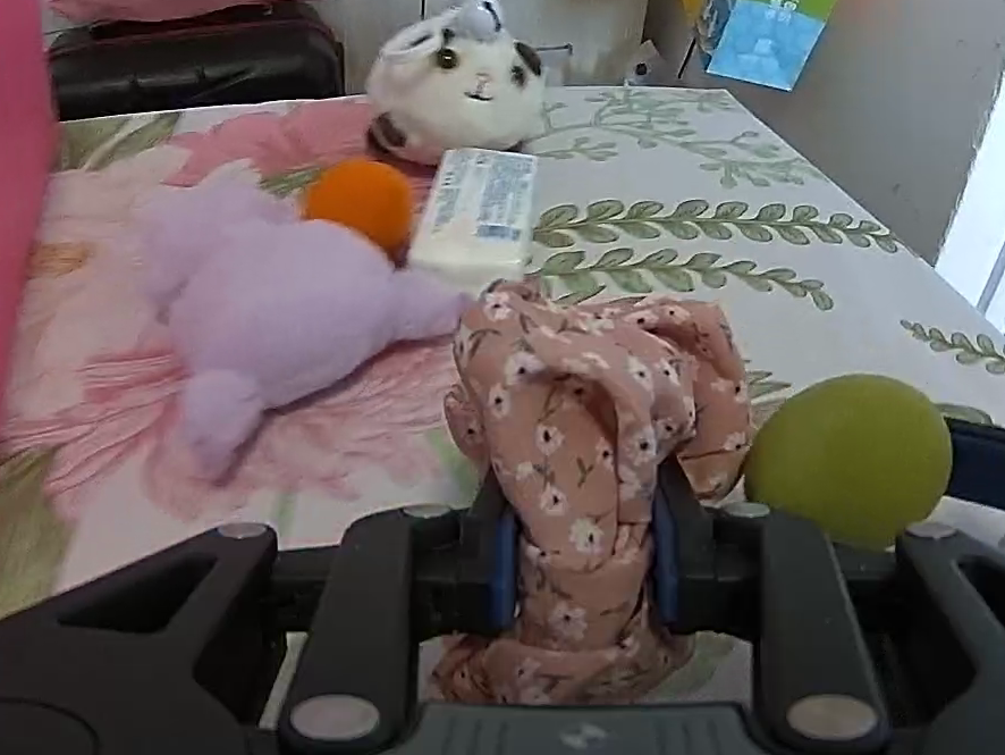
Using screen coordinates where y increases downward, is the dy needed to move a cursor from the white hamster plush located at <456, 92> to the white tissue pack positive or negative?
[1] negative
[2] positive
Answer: [2]
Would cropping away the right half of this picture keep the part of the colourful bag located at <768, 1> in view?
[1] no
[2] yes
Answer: [1]
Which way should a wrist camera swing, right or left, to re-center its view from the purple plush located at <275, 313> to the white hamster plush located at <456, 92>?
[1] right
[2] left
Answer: [1]
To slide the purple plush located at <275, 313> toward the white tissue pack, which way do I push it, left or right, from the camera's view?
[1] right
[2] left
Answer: [1]
